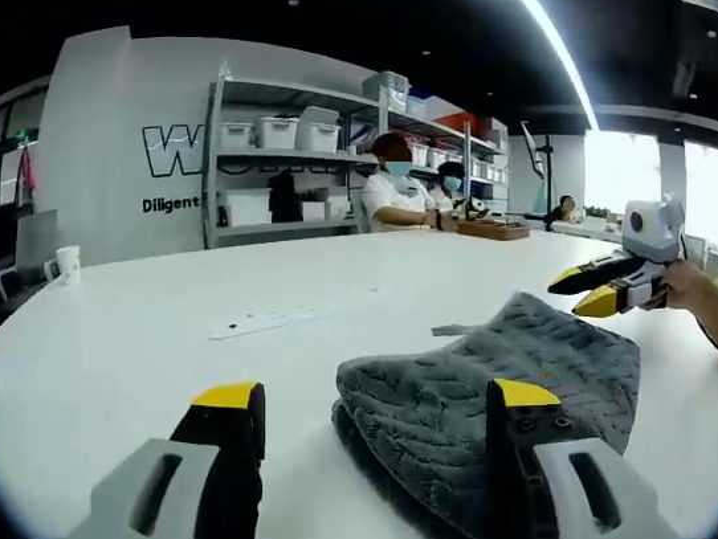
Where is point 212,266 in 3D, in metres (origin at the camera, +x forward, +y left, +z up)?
(0.596, 0.344, 0.004)

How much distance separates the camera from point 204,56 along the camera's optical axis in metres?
1.794

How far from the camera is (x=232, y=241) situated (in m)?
2.370

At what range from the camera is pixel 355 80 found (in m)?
2.927

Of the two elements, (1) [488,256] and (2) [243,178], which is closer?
(1) [488,256]

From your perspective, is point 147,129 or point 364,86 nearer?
point 147,129

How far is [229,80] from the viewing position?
60.55 inches

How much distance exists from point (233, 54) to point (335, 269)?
2797mm

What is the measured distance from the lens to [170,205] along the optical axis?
2.031 metres

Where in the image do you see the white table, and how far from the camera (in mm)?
(142,342), 244 mm

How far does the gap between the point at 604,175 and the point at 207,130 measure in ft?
21.404

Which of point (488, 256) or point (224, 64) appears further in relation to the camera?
point (224, 64)

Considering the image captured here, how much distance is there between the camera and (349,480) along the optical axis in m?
0.124

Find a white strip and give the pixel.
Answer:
[261, 323]

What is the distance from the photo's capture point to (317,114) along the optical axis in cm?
207.9

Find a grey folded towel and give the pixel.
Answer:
(513, 375)

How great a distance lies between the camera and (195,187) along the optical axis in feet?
7.033

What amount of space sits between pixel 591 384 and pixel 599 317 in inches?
3.92

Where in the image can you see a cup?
(66, 262)

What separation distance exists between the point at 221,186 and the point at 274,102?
0.920m

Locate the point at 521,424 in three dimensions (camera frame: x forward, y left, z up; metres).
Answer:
(0.069, -0.051, -0.051)
